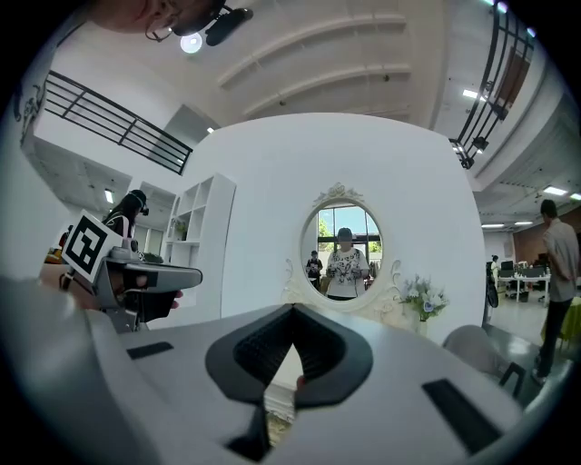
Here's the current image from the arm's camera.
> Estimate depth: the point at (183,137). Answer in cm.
About 308.1 cm from the camera.
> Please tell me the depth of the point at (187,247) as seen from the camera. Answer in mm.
That's 1363 mm.
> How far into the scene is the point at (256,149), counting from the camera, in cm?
Estimated at 125.0 cm.
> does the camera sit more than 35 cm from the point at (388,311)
Yes.
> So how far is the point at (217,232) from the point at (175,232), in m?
approx 0.673 m
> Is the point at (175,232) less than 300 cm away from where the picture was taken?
Yes.
